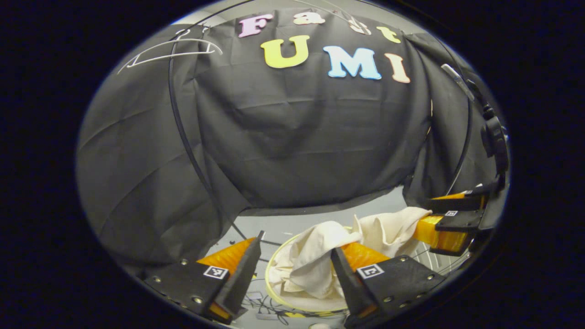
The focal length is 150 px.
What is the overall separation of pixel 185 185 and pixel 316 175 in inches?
33.80

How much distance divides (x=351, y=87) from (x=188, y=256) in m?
1.755

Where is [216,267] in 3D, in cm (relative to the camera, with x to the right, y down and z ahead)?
(-4.9, 7.6, 6.4)

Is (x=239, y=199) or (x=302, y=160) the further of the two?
(x=239, y=199)

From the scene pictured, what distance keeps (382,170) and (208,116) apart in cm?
122.5

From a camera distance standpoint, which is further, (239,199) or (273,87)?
(239,199)

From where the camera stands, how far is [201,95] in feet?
2.297

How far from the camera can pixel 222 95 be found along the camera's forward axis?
68.9 cm

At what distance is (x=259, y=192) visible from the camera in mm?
1053

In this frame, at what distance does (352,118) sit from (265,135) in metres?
0.517

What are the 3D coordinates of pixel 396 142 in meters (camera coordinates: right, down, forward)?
(0.712, -0.186, 0.786)

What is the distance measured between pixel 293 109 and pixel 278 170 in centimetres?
43.9

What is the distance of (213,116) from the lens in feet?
2.458

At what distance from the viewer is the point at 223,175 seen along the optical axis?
956 millimetres

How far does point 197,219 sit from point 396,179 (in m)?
1.519

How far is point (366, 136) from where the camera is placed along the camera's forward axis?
2.576ft

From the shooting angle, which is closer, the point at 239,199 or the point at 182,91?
the point at 182,91

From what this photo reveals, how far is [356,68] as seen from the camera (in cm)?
60.2

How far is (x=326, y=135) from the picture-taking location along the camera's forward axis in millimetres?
804

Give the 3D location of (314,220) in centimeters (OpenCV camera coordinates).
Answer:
(18.6, 48.4, 108.3)

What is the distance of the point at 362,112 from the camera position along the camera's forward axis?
2.368ft
